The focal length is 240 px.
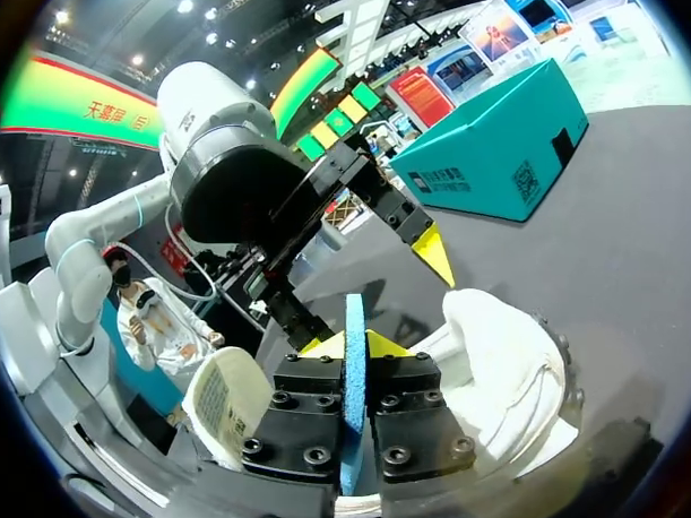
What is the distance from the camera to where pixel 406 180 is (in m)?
0.53

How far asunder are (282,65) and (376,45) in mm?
3214

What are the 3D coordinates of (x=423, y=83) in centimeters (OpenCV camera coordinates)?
(235.9, -540.5, 565.3)

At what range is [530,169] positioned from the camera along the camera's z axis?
0.713 ft

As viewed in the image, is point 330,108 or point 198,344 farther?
point 330,108

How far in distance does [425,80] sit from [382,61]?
64.68 inches

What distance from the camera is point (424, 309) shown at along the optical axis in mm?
282

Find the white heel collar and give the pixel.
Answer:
[499, 357]

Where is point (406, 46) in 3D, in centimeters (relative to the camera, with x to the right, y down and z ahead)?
(199.1, -718.8, 557.5)

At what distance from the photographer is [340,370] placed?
0.08 m

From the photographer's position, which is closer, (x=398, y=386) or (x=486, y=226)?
(x=398, y=386)

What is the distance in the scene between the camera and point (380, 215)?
14.4cm

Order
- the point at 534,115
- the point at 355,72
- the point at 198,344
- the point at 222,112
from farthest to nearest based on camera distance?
the point at 355,72
the point at 198,344
the point at 534,115
the point at 222,112

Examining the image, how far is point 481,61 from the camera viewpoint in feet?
15.03

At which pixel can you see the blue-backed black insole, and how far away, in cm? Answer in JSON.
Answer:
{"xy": [353, 376], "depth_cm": 7.8}

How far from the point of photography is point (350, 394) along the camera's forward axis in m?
0.07

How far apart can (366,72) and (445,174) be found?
8136 mm

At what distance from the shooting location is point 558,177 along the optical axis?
224 millimetres

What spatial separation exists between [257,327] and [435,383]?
2.10 metres
